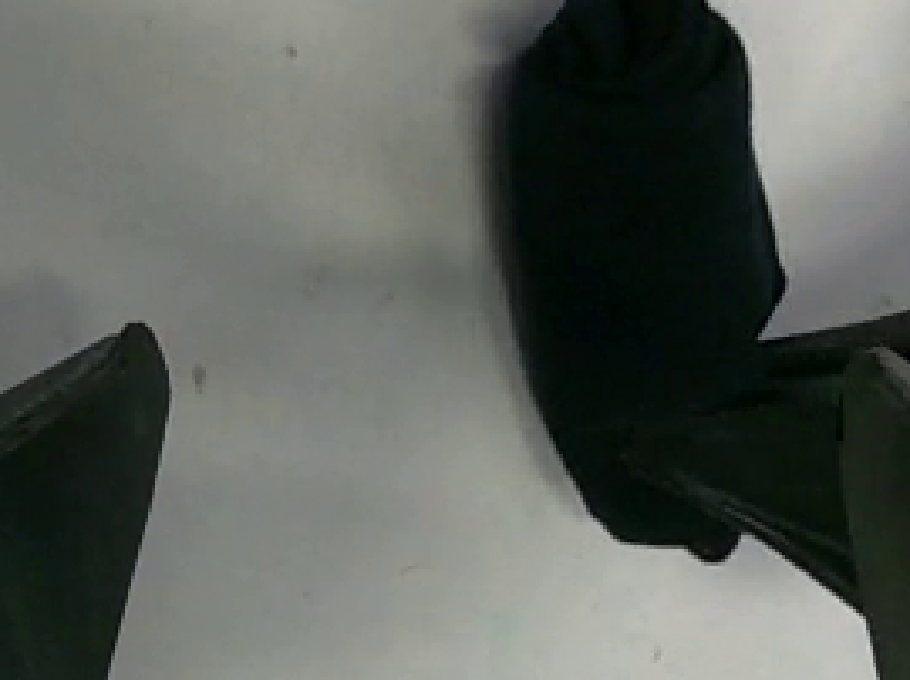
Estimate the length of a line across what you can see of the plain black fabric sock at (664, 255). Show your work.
True size ~ 4.6 cm
Edge pixels: (509, 275), (774, 242)
Size in pixels = sqrt((774 - 509)**2 + (275 - 242)**2) = 267 px
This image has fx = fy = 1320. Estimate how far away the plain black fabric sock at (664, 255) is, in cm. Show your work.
Depth = focal length * true size / size in pixels = 1320 * 4.6 / 267 = 22.7 cm
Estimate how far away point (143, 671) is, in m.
0.208
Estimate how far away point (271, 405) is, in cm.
20.8
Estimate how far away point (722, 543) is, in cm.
25.6
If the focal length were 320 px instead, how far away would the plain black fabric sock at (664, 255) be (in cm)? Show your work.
Depth = focal length * true size / size in pixels = 320 * 4.6 / 267 = 5.5 cm
